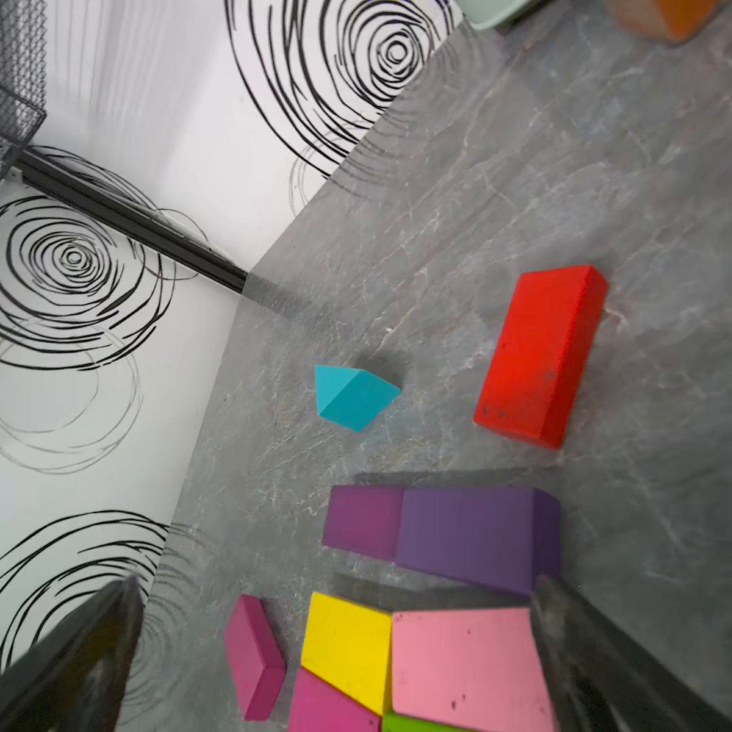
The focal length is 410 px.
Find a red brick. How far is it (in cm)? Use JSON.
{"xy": [554, 313], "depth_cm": 14.7}
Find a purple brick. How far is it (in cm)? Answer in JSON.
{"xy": [477, 535], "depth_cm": 14.0}
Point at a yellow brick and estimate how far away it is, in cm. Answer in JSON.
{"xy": [346, 634], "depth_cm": 17.5}
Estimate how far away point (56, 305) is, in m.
0.60
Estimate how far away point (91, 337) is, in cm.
61.4
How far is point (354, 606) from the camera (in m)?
0.18
